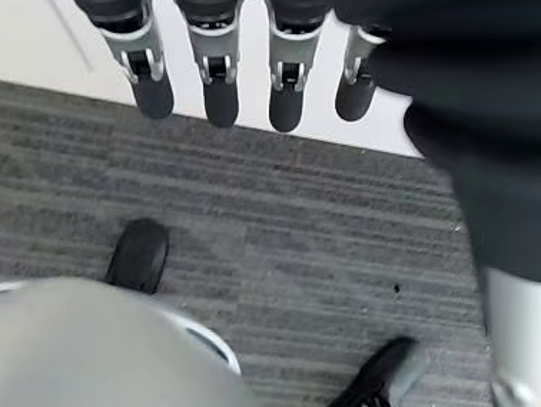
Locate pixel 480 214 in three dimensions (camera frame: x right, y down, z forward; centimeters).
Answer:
(3.1, 0.2, 6.4)

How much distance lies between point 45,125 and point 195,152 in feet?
0.67

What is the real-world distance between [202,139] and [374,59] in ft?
1.99

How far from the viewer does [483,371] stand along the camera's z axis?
0.67 meters

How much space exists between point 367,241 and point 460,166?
62.4 centimetres

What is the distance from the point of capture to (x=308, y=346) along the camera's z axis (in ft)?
2.13

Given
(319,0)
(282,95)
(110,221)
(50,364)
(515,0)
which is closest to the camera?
(515,0)

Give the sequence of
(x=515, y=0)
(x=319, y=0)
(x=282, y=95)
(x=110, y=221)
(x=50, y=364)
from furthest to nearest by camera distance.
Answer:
(x=110, y=221), (x=282, y=95), (x=50, y=364), (x=319, y=0), (x=515, y=0)

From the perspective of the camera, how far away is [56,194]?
2.069ft

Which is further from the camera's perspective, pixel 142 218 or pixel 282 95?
pixel 142 218

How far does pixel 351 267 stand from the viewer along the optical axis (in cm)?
66.3

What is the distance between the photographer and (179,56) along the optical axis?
1.527 feet

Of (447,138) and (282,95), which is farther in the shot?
(282,95)

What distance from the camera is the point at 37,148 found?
2.077 ft

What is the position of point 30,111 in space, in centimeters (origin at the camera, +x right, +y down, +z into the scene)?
(-32.7, -12.6, 63.6)

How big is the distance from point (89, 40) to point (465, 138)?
47.9 centimetres

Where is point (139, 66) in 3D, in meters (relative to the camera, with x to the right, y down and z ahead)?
(-0.043, -0.045, 0.153)

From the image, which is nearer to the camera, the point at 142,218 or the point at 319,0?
the point at 319,0

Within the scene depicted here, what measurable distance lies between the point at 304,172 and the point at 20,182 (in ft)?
1.28

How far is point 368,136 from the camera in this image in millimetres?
627

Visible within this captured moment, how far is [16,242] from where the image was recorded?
620mm

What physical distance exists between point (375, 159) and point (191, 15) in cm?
59.4

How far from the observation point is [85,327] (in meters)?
0.16
